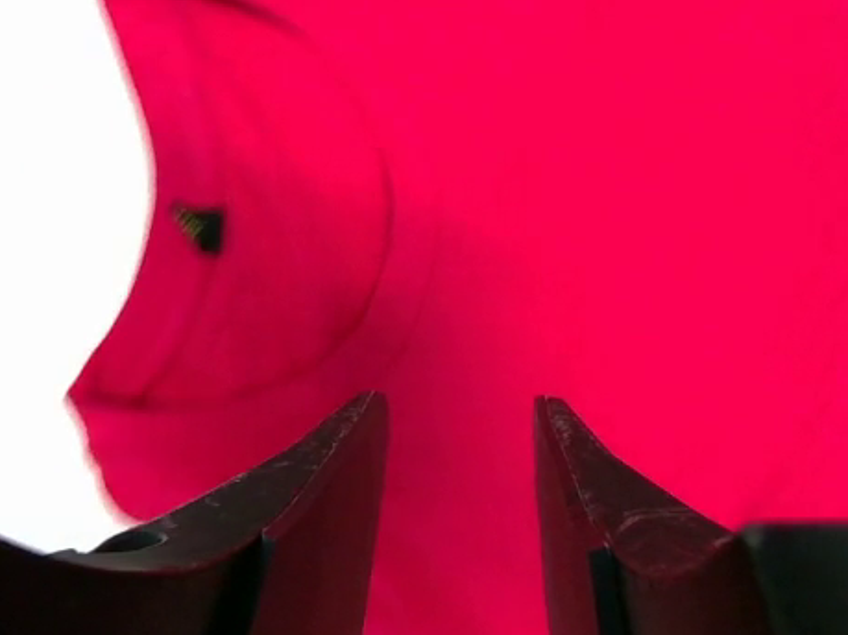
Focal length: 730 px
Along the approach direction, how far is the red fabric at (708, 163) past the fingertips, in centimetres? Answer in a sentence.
The fingertips would draw level with the red fabric at (708, 163) after a forward move of 13.4 centimetres.
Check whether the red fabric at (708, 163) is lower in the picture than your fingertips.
No.
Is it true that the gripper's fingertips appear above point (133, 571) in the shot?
Yes.
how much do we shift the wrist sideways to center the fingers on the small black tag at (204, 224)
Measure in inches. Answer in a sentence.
The horizontal offset in the image from the tool tip to the small black tag at (204, 224) is 3.6 inches left.
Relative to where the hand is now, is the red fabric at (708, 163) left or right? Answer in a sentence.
To line up with the red fabric at (708, 163), the gripper must shift right.
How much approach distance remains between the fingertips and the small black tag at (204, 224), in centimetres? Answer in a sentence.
The forward distance from the fingertips along the approach axis to the small black tag at (204, 224) is 10.4 centimetres.
